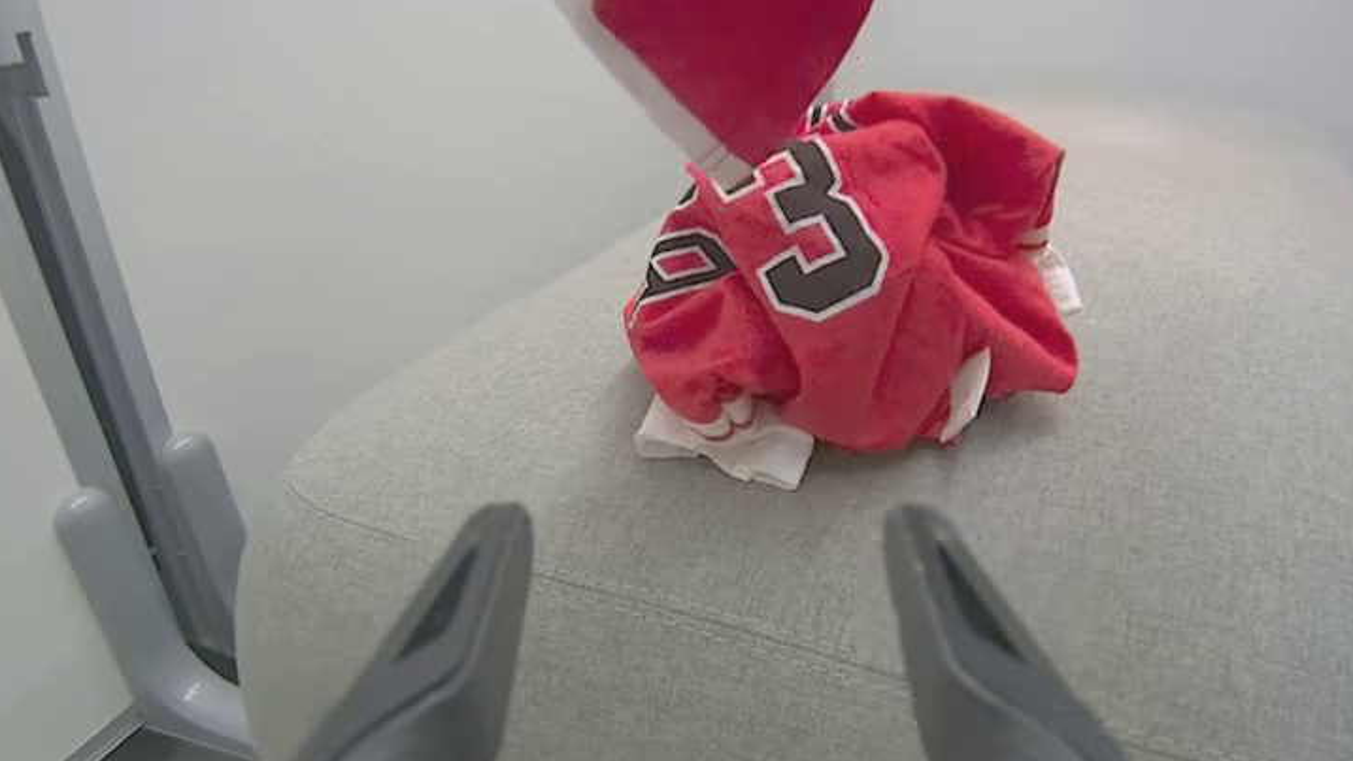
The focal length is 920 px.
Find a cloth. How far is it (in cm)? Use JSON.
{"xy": [840, 289], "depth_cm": 30.4}
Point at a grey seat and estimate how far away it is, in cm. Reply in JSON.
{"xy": [1259, 525], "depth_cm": 31.0}
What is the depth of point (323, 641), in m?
0.375
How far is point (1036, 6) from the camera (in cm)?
118.2
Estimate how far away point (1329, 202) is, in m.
0.668
